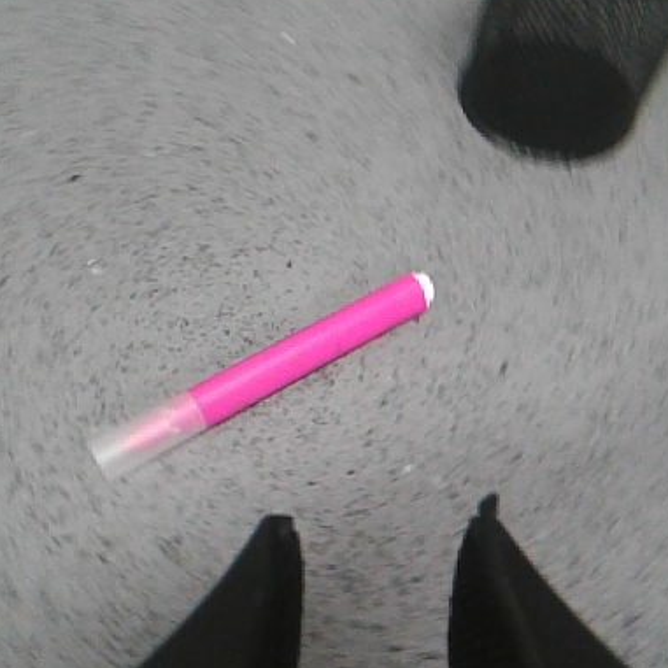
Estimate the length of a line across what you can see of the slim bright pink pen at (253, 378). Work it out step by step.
True size ≈ 13.2 cm
Endpoints: (97, 462), (429, 284)
Size in the image = √((429 − 97)² + (462 − 284)²) = 377 px
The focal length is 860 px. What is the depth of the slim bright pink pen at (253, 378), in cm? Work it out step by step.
Depth = focal length × true size ÷ size in the image = 860 × 13.2 ÷ 377 = 30.1 cm
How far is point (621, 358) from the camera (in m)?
0.331
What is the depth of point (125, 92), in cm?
37.4
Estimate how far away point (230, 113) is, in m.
0.375
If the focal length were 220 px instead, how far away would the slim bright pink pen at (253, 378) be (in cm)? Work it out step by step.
Depth = focal length × true size ÷ size in the image = 220 × 13.2 ÷ 377 = 7.7 cm
